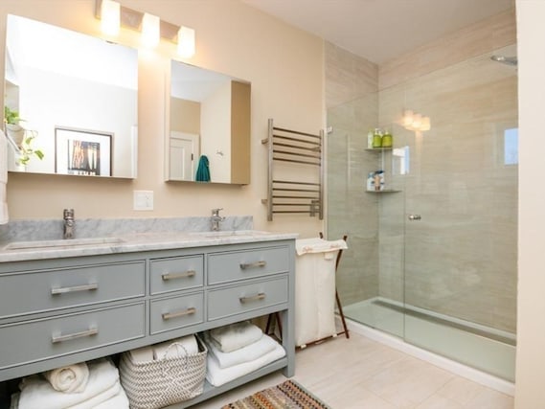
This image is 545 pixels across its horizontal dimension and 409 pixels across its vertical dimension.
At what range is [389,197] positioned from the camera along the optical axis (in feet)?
9.87

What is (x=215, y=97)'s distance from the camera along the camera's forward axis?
78.4 inches

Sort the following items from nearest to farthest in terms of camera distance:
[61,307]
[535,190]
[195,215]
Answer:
1. [61,307]
2. [535,190]
3. [195,215]

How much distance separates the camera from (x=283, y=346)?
1.81 metres

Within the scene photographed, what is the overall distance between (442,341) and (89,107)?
274 cm

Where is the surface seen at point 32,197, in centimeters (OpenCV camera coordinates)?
(-121, -3, 145)

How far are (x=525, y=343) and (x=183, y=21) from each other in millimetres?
2518

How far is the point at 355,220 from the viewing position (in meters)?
2.94

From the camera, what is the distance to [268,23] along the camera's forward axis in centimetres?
232

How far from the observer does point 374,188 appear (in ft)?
9.85

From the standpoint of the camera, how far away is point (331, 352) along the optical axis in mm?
2101

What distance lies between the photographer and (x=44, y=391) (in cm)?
112

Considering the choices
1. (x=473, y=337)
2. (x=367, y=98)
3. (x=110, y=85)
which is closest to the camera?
(x=110, y=85)

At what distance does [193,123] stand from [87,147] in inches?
24.9

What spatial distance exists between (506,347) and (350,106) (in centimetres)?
222

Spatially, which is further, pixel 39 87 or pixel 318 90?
pixel 318 90

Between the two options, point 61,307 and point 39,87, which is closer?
point 61,307

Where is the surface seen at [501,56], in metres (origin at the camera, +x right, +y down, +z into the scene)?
(1.58, -1.02, 2.14)

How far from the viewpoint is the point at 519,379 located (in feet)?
4.57

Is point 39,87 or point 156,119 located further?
point 156,119

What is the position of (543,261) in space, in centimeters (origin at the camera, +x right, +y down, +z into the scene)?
(115, 24, 132)

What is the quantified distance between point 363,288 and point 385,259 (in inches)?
14.6

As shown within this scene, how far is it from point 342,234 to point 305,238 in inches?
18.2
